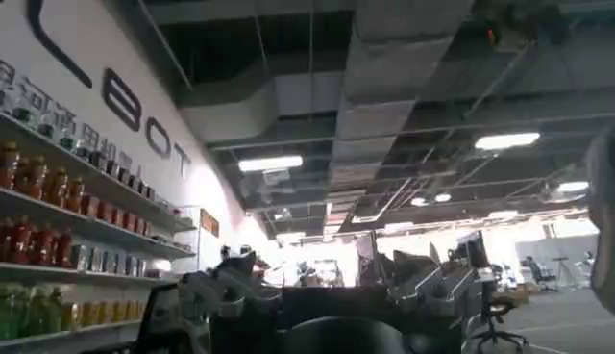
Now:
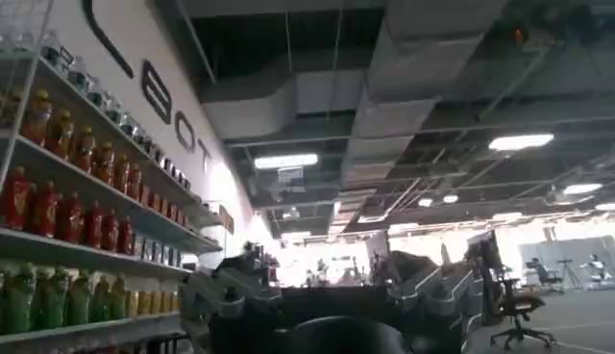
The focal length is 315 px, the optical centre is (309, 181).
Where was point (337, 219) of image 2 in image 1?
[331, 220]
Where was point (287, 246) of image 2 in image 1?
[284, 246]
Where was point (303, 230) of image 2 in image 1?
[297, 230]
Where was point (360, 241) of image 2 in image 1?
[355, 243]
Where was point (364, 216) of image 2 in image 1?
[358, 217]
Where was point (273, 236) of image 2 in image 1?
[268, 236]
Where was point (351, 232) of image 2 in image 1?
[346, 232]
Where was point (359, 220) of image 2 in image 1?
[353, 220]
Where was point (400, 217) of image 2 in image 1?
[394, 217]
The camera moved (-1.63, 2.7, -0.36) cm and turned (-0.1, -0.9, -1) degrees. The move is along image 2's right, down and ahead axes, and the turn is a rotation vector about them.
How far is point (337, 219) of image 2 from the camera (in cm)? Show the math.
Same point in image 1: (331, 220)
Lens distortion: small
Without the rotation = (331, 220) rotated by (0.1, 0.9, 1) degrees = (335, 220)
Disparity in x = 335 - 337 = -2 px, too small to triangulate
Estimated depth: about 469.5 cm
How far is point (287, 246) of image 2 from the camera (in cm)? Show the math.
Same point in image 1: (284, 246)
Lens distortion: small
Without the rotation = (284, 246) rotated by (0.1, 0.9, 1) degrees = (288, 245)
Disparity in x = 288 - 287 = 1 px, too small to triangulate
Estimated depth: about 455.8 cm
